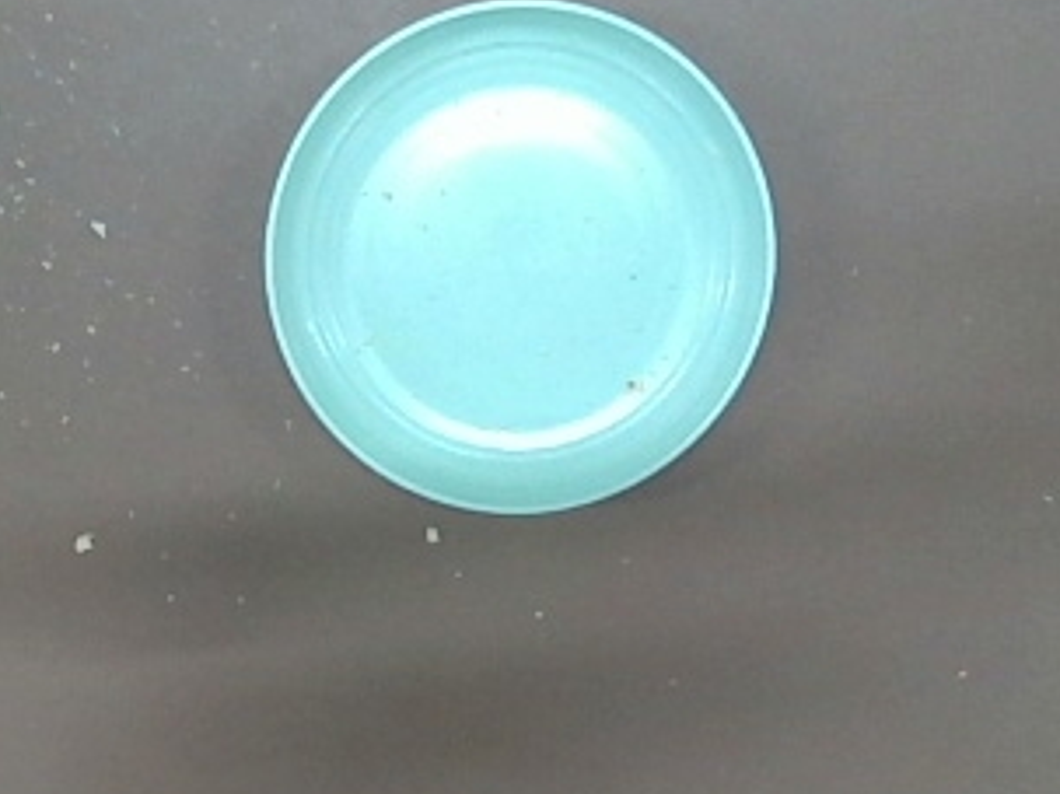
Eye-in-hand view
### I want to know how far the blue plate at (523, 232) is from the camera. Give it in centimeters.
54.3

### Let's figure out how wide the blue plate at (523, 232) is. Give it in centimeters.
19.9

